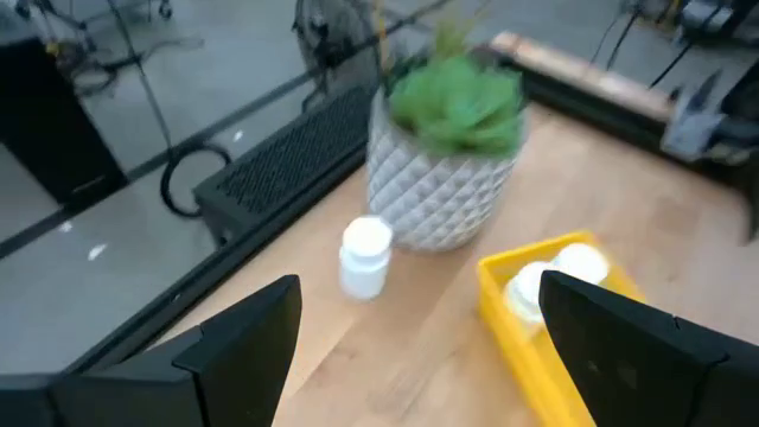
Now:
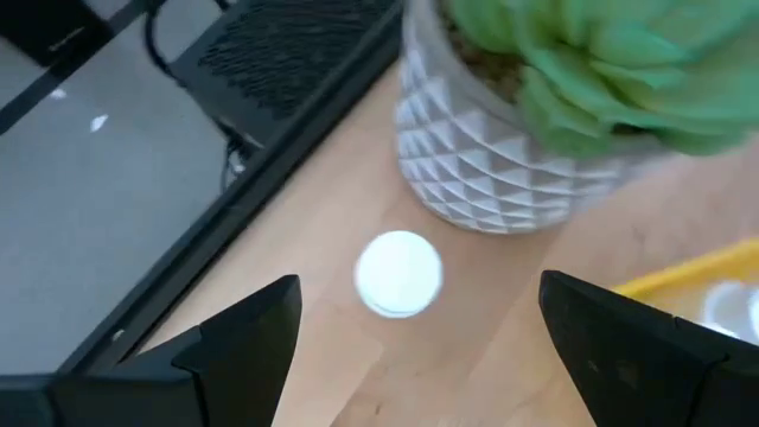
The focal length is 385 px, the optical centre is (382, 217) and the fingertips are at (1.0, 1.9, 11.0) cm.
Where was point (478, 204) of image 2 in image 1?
[423, 225]
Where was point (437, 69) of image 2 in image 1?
[400, 140]
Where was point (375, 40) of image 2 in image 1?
[345, 155]
